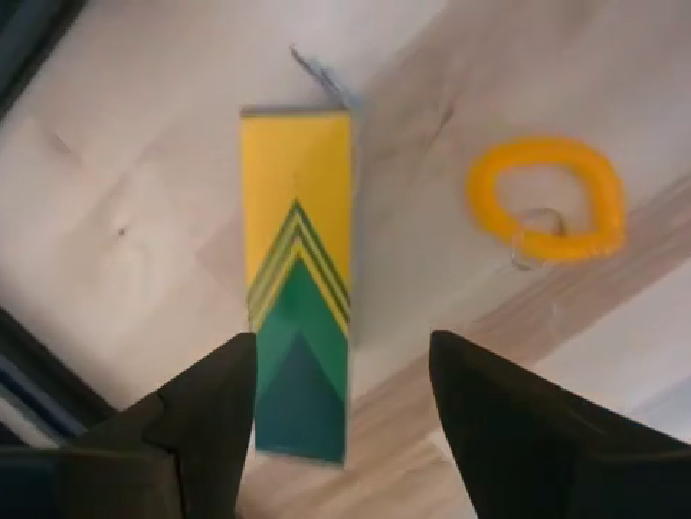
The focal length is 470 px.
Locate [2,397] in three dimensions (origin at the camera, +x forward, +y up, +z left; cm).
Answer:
(20.8, -6.6, 16.5)

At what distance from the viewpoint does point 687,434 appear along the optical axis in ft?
0.701

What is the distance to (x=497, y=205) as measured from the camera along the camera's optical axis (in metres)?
0.186

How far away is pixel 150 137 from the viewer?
0.602 feet

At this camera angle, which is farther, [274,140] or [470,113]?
[470,113]

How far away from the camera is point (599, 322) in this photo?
20.0 cm

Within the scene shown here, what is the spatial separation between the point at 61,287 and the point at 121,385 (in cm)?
5.6

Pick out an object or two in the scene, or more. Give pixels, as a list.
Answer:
- orange ring (546, 198)

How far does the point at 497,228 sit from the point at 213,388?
0.147 meters

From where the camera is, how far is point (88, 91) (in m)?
0.179

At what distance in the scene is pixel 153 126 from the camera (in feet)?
0.598

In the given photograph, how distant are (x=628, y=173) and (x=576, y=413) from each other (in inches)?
5.64

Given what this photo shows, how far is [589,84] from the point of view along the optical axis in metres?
0.172

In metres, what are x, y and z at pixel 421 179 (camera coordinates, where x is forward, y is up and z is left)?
(0.185, 0.031, -0.029)

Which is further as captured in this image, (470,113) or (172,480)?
(470,113)

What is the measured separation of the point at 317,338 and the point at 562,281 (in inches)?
4.28

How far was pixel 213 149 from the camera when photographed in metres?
0.184
